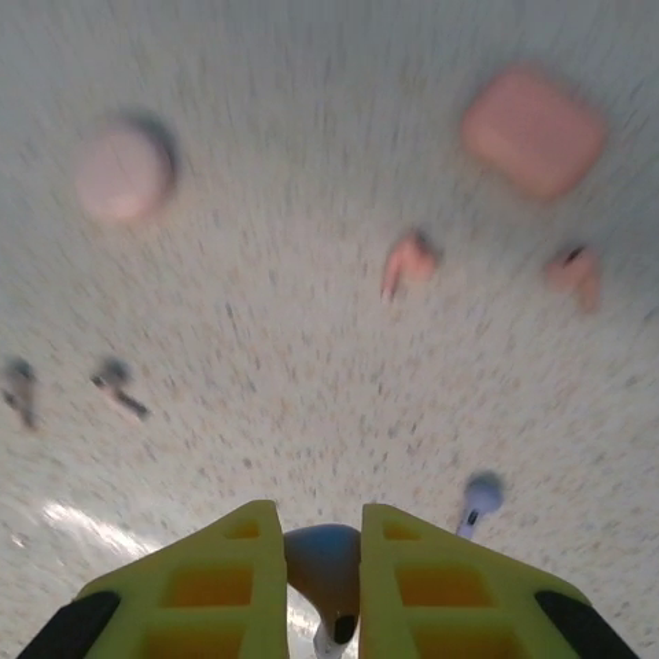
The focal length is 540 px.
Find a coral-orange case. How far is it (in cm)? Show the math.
Position in the image: (534, 131)
Opposite edges: (479, 92), (587, 171)
Size in pixels = sqrt((587 - 479)^2 + (171 - 92)^2) = 134 px
Actual size: about 5.8 cm
Depth = focal length * actual size / size in pixels = 540 * 5.8 / 134 = 23.4 cm
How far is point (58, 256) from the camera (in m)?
0.27
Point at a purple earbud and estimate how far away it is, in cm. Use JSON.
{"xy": [327, 566], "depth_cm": 8.3}
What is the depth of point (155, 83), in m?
0.27
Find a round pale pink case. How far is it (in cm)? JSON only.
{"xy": [124, 170], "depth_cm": 25.2}
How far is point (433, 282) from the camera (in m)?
0.25
